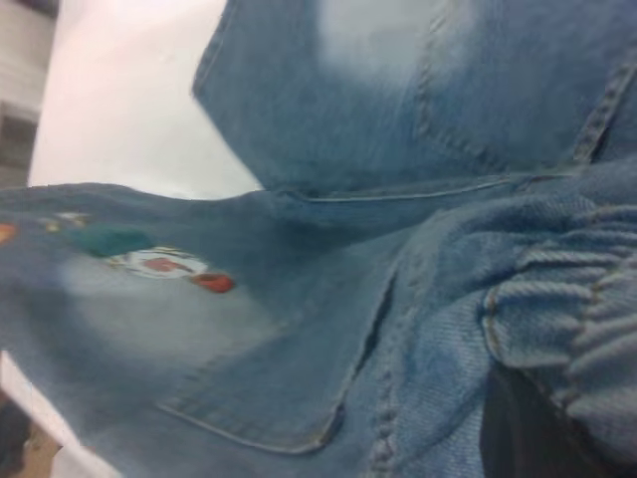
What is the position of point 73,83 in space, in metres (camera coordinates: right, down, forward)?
(-0.304, -0.205, 0.775)

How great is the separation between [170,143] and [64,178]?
0.26 meters

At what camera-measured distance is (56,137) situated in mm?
800

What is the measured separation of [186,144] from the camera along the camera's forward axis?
552 millimetres

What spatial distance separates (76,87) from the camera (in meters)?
0.77

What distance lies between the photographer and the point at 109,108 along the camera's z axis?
687 millimetres

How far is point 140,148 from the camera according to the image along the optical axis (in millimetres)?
619

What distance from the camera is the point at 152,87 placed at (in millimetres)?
615

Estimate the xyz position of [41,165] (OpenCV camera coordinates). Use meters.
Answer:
(-0.367, -0.106, 0.826)

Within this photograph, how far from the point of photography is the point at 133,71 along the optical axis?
65.0 centimetres

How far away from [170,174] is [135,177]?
7.1 cm

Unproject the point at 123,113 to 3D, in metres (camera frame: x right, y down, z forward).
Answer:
(-0.204, -0.142, 0.659)

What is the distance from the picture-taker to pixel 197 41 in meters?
0.56

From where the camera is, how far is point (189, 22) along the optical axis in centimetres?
57.2
